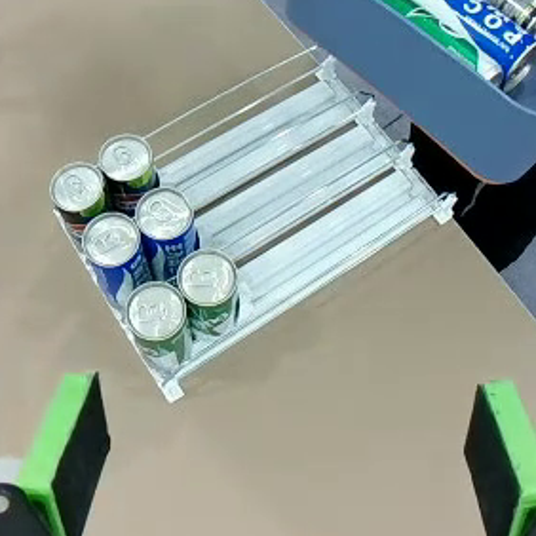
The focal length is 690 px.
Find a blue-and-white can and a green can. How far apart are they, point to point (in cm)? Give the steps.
Blue-and-white can: at (111, 238), depth ≈ 58.8 cm
Green can: at (208, 280), depth ≈ 58.0 cm
Gap across the image ≈ 9.3 cm
Depth gap = 58.8 - 58.0 = 0.8 cm
Total distance = √(gap across the image² + depth gap²) = √(9.3² + 0.8²) = 9.3 cm
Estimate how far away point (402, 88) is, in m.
0.541
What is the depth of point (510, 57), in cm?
51.7
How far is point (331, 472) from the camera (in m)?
0.646
